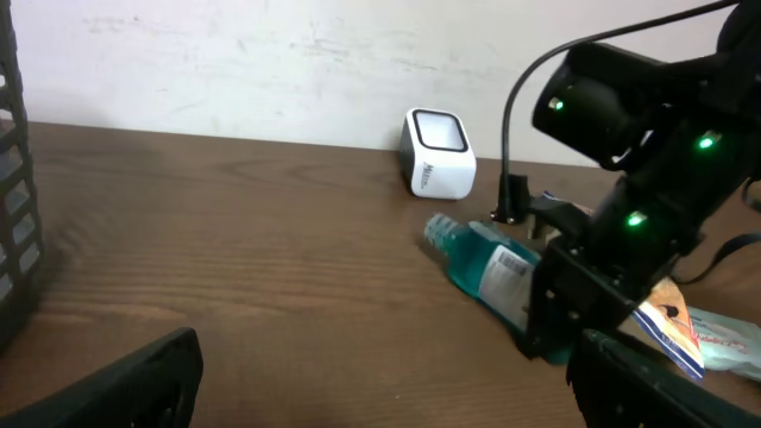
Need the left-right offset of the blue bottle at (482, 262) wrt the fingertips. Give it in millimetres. right by 91mm
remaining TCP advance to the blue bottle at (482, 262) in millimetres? 230mm
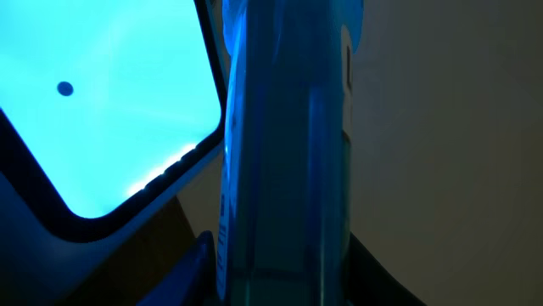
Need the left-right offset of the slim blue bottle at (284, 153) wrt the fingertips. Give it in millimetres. right by 4mm
